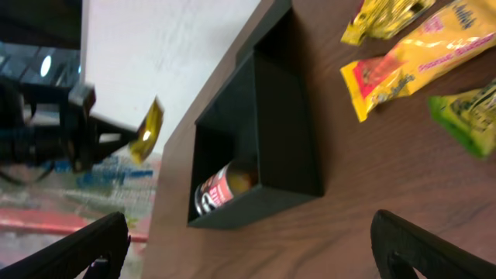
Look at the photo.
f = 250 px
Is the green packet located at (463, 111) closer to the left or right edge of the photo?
right
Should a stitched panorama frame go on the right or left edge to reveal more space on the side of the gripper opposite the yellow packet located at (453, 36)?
left
